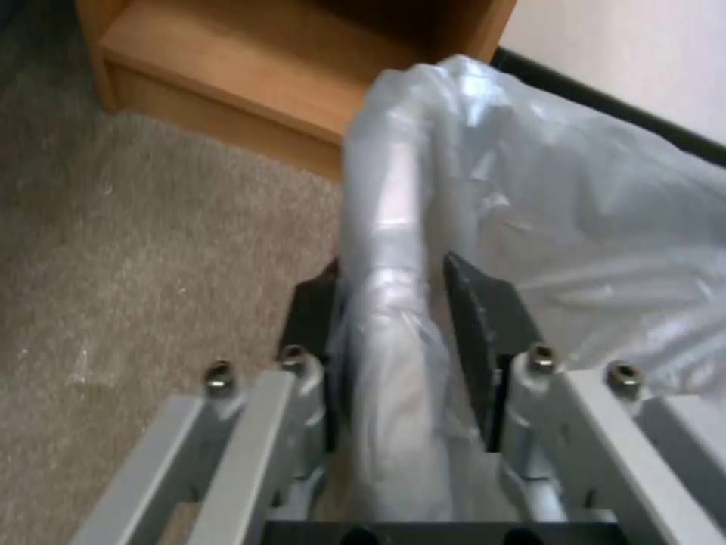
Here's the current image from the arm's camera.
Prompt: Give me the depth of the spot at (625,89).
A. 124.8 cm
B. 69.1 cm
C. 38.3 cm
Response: B.

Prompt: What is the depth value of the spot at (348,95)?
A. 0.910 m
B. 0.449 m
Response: B.

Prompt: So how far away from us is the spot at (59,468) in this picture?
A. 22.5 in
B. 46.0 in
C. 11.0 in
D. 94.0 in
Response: C.

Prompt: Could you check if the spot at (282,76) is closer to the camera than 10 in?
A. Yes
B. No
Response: B.

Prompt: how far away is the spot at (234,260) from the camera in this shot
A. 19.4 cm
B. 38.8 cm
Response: B.

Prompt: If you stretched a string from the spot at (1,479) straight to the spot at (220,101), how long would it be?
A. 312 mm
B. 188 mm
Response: A.

